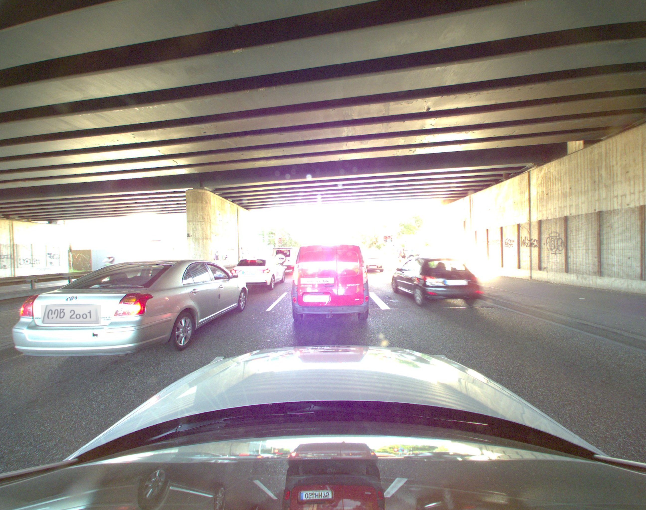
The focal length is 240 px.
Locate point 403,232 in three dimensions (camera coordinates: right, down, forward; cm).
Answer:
(2132, -593, 6795)

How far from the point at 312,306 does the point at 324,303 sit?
0.26 meters

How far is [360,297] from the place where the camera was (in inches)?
206

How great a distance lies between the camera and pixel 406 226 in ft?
223

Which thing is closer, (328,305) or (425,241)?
(328,305)

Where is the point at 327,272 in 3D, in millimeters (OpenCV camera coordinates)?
(6, 395, 5176)

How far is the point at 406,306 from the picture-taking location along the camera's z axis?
6785 millimetres

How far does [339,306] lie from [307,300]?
699 millimetres

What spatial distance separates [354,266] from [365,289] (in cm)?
54

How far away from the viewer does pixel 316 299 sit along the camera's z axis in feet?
17.0

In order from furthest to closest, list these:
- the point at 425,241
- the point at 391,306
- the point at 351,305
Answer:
1. the point at 425,241
2. the point at 391,306
3. the point at 351,305

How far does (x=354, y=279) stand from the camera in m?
5.21

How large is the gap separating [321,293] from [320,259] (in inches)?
28.7

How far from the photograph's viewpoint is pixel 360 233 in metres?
70.0

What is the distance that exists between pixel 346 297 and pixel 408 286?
11.2 ft

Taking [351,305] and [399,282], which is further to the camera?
[399,282]

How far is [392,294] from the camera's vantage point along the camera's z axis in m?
8.83

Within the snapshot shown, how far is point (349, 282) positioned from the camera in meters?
5.18

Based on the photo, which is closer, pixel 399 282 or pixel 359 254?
pixel 359 254

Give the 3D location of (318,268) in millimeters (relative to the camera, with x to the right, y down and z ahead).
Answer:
(-183, 323, 5184)

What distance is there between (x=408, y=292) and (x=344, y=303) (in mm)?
3699

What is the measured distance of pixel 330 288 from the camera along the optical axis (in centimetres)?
517

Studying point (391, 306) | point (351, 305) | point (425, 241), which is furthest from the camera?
point (425, 241)
